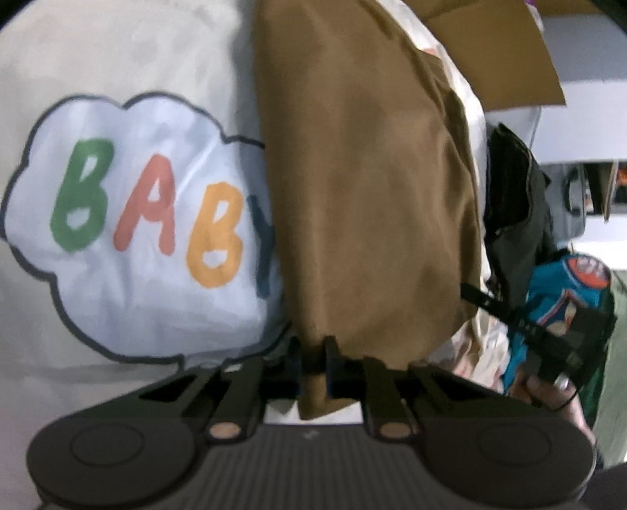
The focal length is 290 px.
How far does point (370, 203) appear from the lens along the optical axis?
0.614ft

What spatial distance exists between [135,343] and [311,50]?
19.1cm

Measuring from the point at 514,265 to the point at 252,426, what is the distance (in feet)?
1.598

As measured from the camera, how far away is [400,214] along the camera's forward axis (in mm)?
208

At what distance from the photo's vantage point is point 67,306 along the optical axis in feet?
0.270

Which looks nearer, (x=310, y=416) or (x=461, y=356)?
(x=310, y=416)

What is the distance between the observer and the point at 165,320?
0.111 meters

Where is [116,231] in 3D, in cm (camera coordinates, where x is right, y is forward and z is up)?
(-7.8, 9.6, 1.8)

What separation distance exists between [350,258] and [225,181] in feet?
0.288

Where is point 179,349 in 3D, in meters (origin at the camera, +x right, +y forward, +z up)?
(-0.058, 0.115, -0.032)

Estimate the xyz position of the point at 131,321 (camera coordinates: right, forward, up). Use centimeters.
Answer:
(-7.4, 10.1, -1.8)

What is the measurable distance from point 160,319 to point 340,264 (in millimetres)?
105

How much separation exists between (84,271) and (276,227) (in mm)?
92

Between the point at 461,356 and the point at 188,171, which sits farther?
the point at 461,356

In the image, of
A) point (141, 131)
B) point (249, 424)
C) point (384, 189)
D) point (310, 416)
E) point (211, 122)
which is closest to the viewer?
point (249, 424)

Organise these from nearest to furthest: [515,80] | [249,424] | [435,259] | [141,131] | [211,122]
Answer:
[249,424]
[141,131]
[211,122]
[435,259]
[515,80]

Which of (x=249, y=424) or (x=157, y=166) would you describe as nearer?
(x=249, y=424)

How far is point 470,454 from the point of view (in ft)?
0.157

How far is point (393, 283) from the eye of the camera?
0.205m

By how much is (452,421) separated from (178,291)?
112mm

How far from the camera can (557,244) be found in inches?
29.92

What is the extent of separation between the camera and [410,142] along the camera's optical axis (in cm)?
21.8

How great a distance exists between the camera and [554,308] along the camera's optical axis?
0.468m
